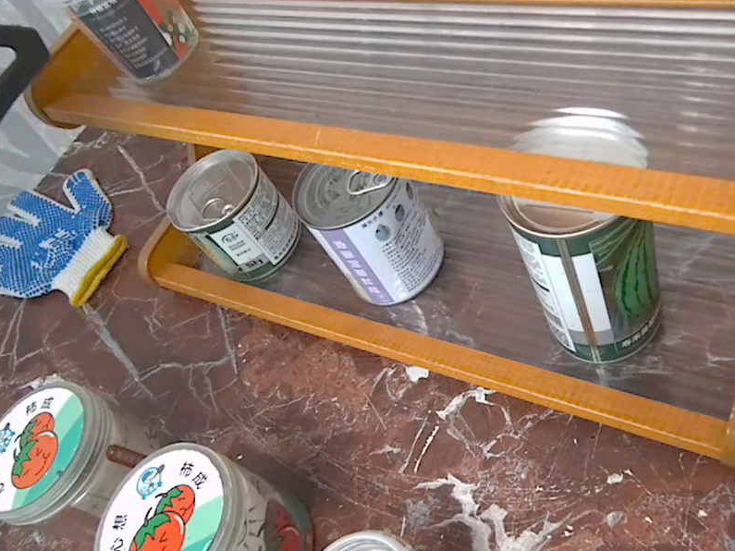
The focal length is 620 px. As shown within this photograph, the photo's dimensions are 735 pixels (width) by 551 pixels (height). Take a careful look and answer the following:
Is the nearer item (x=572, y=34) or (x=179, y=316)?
(x=572, y=34)

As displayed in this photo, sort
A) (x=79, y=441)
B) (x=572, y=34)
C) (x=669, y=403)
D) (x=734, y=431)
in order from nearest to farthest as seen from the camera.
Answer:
(x=734, y=431)
(x=572, y=34)
(x=669, y=403)
(x=79, y=441)

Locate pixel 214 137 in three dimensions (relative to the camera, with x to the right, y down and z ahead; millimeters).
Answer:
(-80, -71, 400)

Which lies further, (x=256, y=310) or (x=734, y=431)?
(x=256, y=310)

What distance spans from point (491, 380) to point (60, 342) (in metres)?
0.423

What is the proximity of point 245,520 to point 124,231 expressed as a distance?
399 mm

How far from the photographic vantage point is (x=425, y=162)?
31.1cm

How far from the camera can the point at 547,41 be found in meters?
0.327

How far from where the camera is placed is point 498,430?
1.277ft

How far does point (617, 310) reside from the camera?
319 mm

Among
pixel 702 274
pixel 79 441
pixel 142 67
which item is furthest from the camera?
pixel 142 67

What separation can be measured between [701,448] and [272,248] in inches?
13.78

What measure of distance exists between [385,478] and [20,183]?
635 millimetres

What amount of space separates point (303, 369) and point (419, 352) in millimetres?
108

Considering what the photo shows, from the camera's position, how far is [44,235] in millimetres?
730

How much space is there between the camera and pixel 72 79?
515 mm

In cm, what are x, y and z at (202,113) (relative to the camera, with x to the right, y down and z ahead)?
(-9.1, -8.7, 41.9)

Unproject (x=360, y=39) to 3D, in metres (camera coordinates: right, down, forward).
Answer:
(0.001, -0.129, 0.397)

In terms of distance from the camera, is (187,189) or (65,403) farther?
(187,189)

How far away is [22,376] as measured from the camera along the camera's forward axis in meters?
0.633

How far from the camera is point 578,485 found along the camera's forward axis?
34.5cm

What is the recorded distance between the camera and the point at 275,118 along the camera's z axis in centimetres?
38.5

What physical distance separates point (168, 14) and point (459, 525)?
1.156ft
